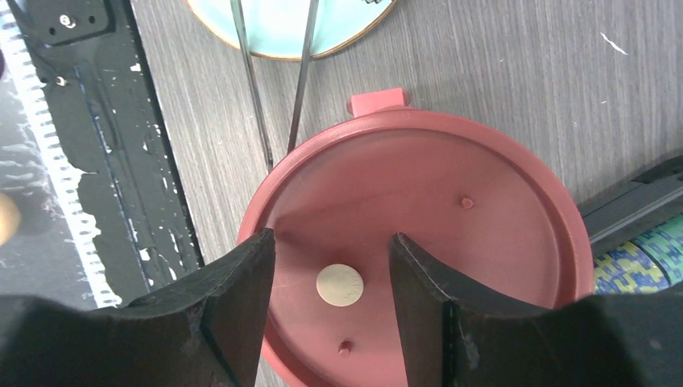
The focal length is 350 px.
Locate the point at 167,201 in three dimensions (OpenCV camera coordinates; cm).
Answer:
(-16.4, 0.4, 33.4)

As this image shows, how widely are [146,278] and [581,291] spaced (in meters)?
0.366

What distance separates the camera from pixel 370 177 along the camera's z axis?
0.470 ft

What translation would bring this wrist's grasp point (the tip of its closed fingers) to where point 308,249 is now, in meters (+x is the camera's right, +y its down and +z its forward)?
(-0.010, 0.005, 0.004)

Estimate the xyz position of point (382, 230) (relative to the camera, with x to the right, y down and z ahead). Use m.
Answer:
(0.019, 0.014, 0.149)

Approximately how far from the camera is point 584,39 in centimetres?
26.2

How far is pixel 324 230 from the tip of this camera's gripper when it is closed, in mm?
5

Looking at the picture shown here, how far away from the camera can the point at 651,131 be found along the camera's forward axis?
0.884 feet

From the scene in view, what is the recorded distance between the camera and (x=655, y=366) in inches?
1.21

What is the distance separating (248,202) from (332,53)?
15.1 cm

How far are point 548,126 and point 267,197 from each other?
9.74 inches

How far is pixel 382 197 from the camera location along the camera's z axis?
0.145 metres

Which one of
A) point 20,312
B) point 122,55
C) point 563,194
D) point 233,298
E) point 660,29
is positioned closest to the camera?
point 20,312

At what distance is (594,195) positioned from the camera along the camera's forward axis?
284 millimetres

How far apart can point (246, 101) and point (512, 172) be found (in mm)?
236

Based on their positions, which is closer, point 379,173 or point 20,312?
point 20,312

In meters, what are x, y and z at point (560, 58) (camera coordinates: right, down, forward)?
(0.172, -0.108, 0.266)

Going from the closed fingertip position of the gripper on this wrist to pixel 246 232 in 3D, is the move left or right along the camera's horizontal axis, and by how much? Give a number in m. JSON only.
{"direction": "left", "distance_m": 0.035}

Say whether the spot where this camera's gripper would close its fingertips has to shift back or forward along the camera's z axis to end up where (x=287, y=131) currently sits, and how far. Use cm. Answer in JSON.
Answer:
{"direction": "forward", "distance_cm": 15.6}

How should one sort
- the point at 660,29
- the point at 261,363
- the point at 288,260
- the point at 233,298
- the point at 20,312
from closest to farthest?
1. the point at 20,312
2. the point at 233,298
3. the point at 288,260
4. the point at 660,29
5. the point at 261,363

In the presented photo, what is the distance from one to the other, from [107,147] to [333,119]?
0.216 metres

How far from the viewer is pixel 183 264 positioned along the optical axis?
34.7cm

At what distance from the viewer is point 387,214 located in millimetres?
147

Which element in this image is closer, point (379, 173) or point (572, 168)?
point (379, 173)

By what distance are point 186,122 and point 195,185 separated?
0.188 feet

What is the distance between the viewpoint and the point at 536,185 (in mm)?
130
